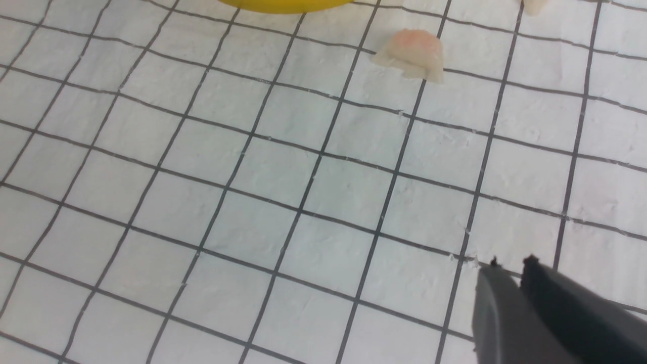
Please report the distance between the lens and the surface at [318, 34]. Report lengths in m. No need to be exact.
0.32 m.

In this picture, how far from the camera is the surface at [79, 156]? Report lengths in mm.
301 mm.

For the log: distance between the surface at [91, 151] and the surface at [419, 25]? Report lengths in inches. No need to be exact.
9 in.

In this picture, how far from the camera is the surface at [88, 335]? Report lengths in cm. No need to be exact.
26 cm.

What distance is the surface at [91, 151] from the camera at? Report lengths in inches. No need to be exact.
12 in.

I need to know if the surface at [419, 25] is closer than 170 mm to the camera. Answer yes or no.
No.

